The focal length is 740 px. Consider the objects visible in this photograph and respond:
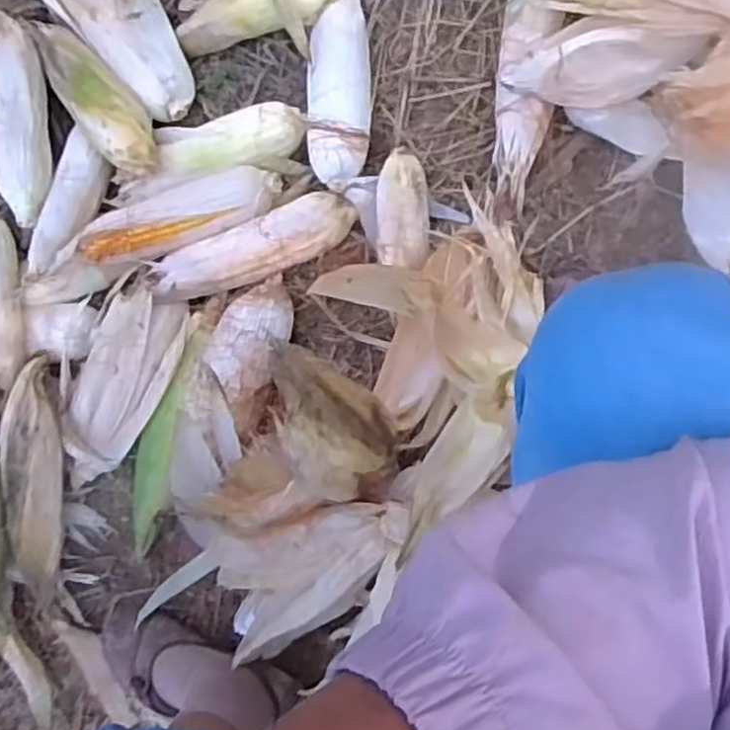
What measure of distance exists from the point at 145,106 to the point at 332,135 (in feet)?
0.701

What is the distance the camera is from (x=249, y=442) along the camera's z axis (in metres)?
0.801

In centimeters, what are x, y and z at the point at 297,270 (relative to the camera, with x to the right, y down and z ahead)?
(-7.4, -10.4, 81.8)

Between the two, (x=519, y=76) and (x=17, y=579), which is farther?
(x=17, y=579)

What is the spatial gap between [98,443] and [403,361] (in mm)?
350

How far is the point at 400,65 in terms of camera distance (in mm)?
811

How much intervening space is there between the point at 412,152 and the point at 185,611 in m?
0.569

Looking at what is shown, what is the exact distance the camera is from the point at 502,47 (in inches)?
30.26

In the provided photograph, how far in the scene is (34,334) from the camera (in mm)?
845

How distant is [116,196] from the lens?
2.822ft

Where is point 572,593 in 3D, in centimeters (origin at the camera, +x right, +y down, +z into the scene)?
(5.3, 5.9, 18.9)

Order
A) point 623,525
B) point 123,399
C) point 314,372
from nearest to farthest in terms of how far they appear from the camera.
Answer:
point 623,525, point 314,372, point 123,399

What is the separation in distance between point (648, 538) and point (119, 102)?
2.468ft

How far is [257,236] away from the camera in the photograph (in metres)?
0.783

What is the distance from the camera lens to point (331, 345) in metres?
0.833

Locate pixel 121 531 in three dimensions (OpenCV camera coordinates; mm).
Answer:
(-288, 198, 878)

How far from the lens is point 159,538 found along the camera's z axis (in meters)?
0.860

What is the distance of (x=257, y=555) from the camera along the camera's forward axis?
2.457ft

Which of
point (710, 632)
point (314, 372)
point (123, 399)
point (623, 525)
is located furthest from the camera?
point (123, 399)

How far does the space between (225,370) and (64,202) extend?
0.262 metres

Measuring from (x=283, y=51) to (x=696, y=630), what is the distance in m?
0.790

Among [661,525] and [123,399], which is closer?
[661,525]

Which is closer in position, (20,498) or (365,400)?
(365,400)
